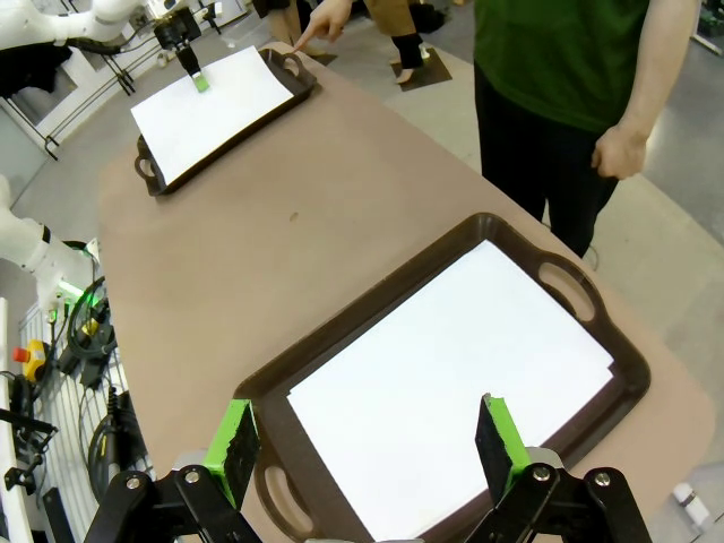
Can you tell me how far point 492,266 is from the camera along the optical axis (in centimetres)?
45.9

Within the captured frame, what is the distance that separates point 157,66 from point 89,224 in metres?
2.226

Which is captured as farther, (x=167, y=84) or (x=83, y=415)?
(x=167, y=84)

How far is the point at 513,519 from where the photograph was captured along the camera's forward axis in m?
0.074

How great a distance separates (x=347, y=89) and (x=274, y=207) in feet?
0.954

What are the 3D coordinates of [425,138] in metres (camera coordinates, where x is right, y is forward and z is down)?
(0.095, 0.595, -0.221)

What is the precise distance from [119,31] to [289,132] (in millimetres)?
453

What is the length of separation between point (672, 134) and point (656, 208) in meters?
0.503

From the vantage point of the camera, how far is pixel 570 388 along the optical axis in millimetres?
369

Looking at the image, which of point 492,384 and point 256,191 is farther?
point 256,191

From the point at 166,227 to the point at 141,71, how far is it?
4229mm

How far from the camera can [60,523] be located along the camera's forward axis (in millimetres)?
594

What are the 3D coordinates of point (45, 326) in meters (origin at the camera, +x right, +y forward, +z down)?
(-0.856, 0.858, 0.116)

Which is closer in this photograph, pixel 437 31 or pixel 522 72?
pixel 522 72

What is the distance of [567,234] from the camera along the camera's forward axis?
0.894 metres

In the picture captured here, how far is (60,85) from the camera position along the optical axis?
10.429 ft

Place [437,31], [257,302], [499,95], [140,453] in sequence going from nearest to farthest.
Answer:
[257,302], [140,453], [499,95], [437,31]

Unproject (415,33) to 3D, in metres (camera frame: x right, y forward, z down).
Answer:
(0.278, 1.899, -1.340)

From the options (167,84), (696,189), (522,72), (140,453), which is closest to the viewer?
(522,72)

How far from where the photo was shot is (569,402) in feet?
1.192

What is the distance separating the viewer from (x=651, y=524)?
0.923 ft

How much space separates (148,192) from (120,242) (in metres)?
0.123

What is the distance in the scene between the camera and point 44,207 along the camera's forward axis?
292.8cm
